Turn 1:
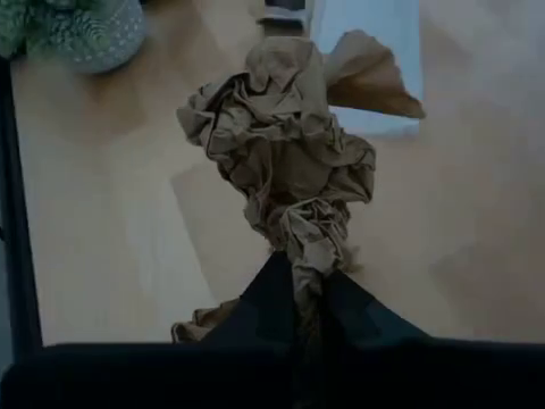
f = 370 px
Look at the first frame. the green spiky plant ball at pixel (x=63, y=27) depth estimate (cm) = 26.8
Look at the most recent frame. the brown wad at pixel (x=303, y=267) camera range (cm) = 9.0
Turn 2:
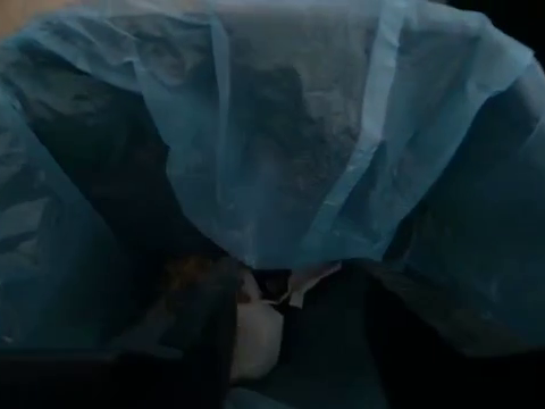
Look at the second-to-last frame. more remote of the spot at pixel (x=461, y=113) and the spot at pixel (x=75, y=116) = spot at pixel (x=75, y=116)
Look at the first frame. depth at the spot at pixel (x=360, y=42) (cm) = 11.4
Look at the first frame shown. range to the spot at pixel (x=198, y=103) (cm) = 10.7
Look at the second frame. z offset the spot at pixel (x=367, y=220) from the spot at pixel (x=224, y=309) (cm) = 8.9
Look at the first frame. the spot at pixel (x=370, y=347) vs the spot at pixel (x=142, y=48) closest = spot at pixel (x=370, y=347)
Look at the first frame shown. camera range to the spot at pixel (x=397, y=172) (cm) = 25.7
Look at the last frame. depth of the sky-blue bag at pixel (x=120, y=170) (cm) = 15.9
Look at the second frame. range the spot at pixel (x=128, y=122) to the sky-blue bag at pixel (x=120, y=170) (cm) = 2.8
